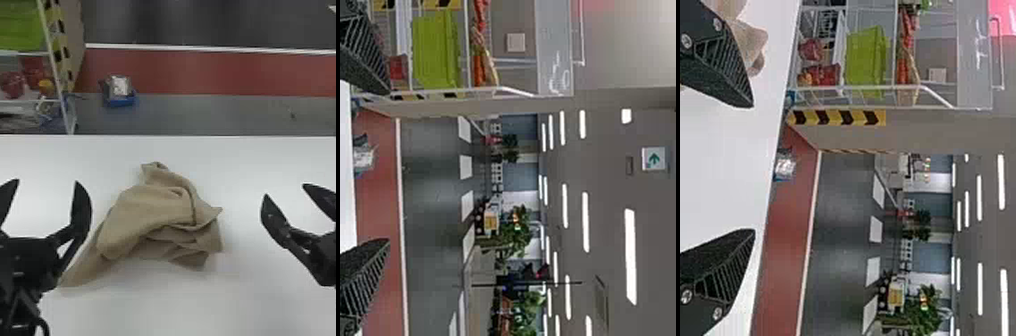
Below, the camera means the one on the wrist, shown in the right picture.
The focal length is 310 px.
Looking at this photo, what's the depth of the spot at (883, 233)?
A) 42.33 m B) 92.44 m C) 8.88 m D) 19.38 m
C
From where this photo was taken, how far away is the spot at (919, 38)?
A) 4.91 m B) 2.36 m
B
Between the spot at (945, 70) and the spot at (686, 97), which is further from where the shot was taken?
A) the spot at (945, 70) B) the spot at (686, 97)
A
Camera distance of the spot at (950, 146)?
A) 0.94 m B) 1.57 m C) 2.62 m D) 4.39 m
C
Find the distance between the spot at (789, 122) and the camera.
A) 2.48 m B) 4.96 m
A
